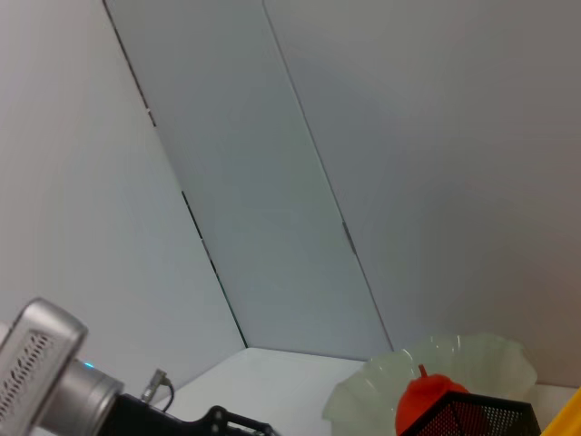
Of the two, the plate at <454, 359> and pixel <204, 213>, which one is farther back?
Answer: Pixel <204, 213> is more distant.
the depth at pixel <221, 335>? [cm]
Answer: Pixel <221, 335> sits about 105.6 centimeters away.
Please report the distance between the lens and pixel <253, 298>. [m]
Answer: Estimated at 0.984 meters.
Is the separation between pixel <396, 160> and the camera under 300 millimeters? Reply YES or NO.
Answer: NO.
